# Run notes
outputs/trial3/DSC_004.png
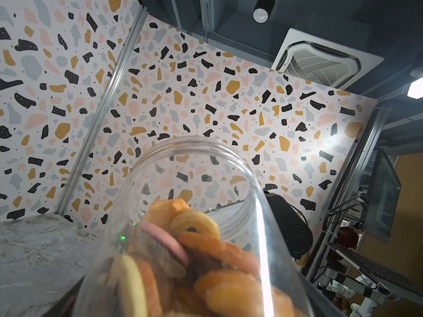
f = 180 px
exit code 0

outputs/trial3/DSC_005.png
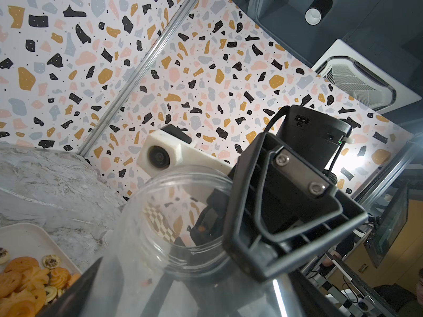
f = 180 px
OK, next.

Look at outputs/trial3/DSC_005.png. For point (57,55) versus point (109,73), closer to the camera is point (57,55).
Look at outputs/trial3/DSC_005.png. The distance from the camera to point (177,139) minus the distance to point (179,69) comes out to -26 inches.
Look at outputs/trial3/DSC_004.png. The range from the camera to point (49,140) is 23 inches.
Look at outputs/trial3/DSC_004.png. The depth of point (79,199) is 29 inches.
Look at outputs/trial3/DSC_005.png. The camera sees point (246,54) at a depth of 32 inches.
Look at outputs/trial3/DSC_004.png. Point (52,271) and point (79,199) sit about 14 inches from each other.
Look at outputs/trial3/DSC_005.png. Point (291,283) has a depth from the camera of 3 inches.
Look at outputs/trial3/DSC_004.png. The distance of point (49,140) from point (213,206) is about 31 inches.
